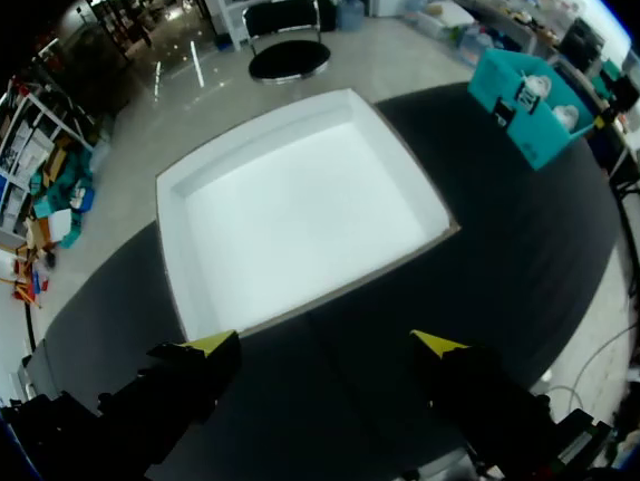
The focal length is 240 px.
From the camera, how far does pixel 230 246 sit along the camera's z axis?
0.385 meters

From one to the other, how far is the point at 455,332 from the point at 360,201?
0.887 feet

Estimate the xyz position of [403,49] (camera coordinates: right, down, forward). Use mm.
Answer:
(404, -955, 833)

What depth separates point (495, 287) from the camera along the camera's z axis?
0.325 metres

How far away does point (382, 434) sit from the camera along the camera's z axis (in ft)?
0.920

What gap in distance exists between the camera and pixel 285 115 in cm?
34.8

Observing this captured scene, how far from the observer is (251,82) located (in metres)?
0.872

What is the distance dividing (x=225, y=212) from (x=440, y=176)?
401 millimetres

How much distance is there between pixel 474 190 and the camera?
375 millimetres

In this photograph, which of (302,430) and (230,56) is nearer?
(302,430)

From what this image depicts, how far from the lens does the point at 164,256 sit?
0.280 meters

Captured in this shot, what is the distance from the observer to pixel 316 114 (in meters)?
0.376

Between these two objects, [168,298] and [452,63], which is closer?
[168,298]

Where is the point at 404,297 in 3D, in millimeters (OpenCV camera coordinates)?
(129, 87, 339)

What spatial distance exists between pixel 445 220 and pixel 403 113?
292 millimetres

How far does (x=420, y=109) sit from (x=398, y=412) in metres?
0.594

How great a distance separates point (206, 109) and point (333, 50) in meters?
0.662

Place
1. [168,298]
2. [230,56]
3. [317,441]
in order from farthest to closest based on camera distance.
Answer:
[230,56]
[168,298]
[317,441]

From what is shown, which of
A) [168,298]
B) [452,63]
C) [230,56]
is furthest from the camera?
[230,56]

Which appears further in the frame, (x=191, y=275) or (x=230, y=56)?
(x=230, y=56)

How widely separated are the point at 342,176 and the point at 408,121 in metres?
0.204

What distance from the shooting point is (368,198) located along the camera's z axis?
38.6cm

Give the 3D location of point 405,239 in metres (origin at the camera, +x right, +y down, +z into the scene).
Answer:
(0.137, -0.002, 0.363)
